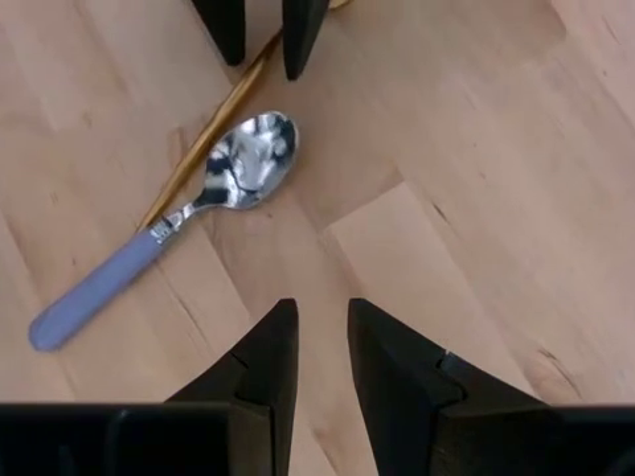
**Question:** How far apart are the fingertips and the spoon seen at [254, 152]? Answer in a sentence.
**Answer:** The distance from the fingertips to the spoon seen at [254, 152] is 100 mm.

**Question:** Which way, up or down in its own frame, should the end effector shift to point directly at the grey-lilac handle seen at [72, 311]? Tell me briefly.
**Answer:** The gripper should go down.

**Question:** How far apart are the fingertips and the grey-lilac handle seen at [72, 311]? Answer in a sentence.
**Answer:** The distance from the fingertips to the grey-lilac handle seen at [72, 311] is 149 mm.

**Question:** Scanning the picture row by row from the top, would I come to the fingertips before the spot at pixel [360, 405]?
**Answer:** Yes.

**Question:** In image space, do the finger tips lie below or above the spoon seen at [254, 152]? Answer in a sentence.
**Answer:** The finger tips appear below the spoon seen at [254, 152] in the shot.

